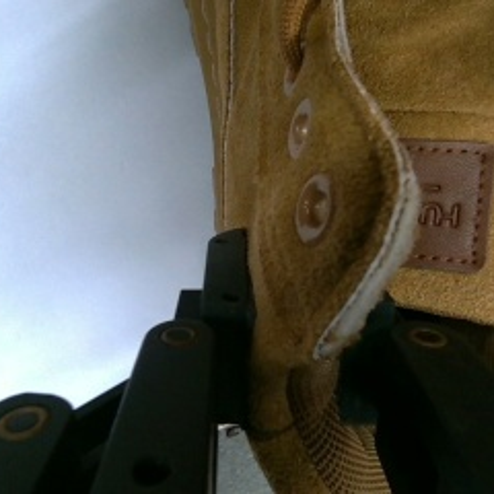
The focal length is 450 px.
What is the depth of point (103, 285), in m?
0.21
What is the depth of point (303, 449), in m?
0.07
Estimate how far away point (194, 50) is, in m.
0.19
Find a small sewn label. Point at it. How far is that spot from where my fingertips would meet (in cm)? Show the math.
Where the fingertips would meet: at (279, 276), depth ≈ 11.4 cm
Small sewn label: at (449, 206), depth ≈ 10.3 cm
Ahead = object depth - fingertip depth = 10.3 - 11.4 = -1.1 cm
Right of the fingertips ≈ 3.9 cm
Down from the fingertips ≈ -1.7 cm
Distance = √(ahead² + right² + down²) = √((-1.1)² + 3.9² + (-1.7)²) = 4.4 cm
